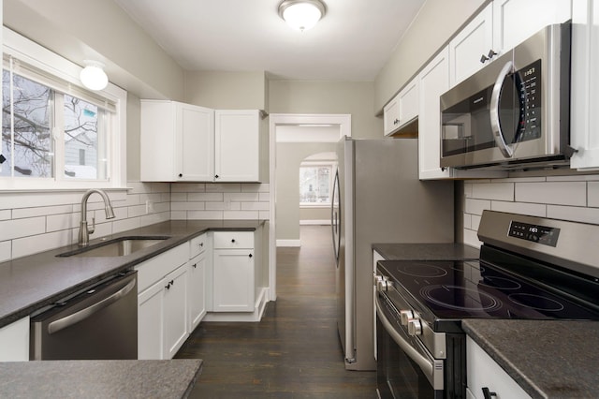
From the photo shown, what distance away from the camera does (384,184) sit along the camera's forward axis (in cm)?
218

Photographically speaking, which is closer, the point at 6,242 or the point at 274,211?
the point at 6,242

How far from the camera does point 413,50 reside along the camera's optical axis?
2.30 metres

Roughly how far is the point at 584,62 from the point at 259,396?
83.8 inches

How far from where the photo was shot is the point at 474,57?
1469 mm

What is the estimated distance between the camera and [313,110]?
11.6 ft

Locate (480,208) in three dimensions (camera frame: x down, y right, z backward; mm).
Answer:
(54, 1102, -1940)

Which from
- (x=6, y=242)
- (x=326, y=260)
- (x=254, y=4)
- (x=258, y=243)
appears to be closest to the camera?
(x=6, y=242)

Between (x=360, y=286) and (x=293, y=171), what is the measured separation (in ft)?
17.6

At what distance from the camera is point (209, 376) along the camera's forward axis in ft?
6.91

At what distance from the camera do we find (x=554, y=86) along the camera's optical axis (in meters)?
0.93

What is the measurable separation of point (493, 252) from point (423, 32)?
1.47 m

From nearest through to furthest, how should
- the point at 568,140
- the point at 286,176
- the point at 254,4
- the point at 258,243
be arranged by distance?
the point at 568,140 < the point at 254,4 < the point at 258,243 < the point at 286,176

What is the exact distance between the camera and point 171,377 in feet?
1.90

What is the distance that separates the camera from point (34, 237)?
1739mm

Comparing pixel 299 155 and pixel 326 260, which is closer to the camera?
pixel 326 260

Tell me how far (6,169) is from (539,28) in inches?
95.2

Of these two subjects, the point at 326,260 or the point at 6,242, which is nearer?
the point at 6,242

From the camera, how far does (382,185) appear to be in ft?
7.16

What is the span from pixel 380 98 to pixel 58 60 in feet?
8.65

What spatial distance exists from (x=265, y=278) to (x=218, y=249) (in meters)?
0.83

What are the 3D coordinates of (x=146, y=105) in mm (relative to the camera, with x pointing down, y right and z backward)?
(-858, -1396, -2910)

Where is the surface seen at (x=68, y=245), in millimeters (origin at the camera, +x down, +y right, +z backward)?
(288, -1432, -1979)
